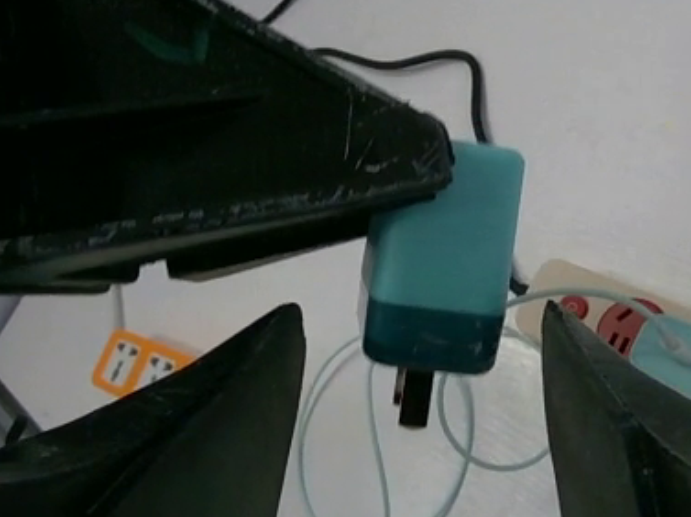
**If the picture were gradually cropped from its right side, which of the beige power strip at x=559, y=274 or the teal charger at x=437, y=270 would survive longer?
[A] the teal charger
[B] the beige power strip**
[A] the teal charger

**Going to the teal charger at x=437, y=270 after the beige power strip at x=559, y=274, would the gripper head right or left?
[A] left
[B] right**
[A] left

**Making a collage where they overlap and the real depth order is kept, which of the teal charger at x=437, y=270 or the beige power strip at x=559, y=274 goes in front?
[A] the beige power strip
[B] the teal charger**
[B] the teal charger

